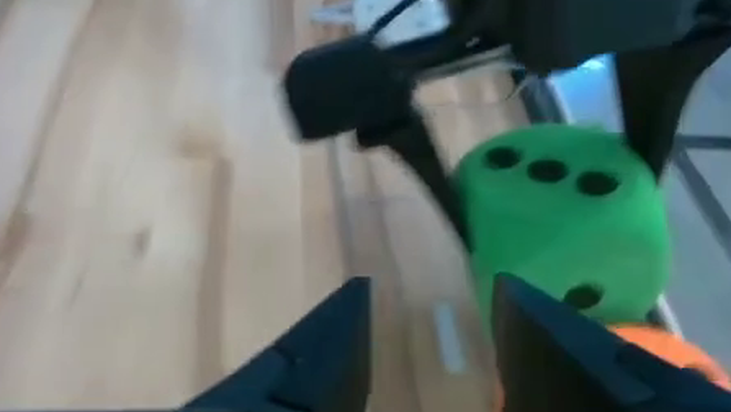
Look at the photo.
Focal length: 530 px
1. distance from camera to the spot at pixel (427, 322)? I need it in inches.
12 inches.
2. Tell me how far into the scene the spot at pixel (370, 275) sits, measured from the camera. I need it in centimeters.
31 centimeters.
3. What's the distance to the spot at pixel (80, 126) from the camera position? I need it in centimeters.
36 centimeters.
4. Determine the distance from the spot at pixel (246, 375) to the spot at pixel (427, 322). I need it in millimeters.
241 millimeters.
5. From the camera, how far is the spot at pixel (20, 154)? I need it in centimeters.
34 centimeters.
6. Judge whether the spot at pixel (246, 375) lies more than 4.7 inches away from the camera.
No.
